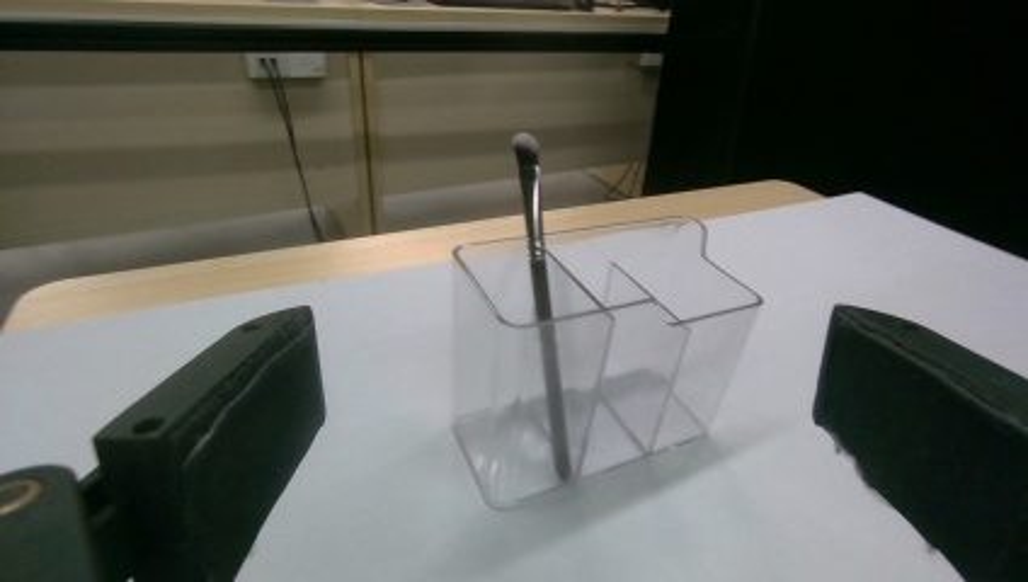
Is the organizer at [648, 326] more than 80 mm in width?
Yep
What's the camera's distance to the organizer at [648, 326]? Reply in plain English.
From where the picture was taken, the organizer at [648, 326] is about 203 mm away.
